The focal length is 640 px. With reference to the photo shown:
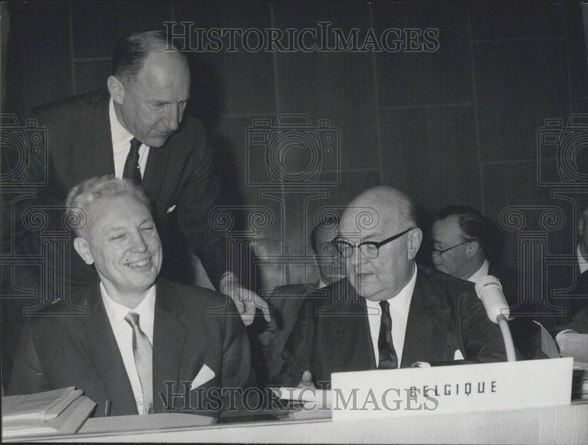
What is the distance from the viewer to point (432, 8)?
6.48 feet

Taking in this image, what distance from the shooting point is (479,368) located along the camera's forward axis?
1678 millimetres

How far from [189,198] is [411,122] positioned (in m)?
0.72

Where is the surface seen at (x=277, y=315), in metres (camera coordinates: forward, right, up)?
(1.87, -0.05, -0.27)

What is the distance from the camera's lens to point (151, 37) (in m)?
1.82

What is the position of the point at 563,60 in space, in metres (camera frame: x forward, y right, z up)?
(2.04, 0.86, 0.52)

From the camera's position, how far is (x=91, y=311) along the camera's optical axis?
1754mm

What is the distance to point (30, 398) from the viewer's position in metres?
1.69

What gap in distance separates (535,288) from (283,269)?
31.6 inches

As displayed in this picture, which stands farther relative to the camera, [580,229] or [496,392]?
[580,229]

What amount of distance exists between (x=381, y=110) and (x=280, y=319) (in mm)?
700

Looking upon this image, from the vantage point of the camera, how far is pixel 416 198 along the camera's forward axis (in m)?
1.93

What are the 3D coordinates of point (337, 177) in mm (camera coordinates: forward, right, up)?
(1903, 131, 134)

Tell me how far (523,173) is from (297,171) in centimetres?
73

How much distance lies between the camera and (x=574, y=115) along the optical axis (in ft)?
6.68

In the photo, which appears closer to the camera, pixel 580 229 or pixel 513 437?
pixel 513 437

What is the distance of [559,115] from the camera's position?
2.03 meters

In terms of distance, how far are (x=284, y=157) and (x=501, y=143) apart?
0.70 metres

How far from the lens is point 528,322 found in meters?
1.96

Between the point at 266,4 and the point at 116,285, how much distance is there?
93cm
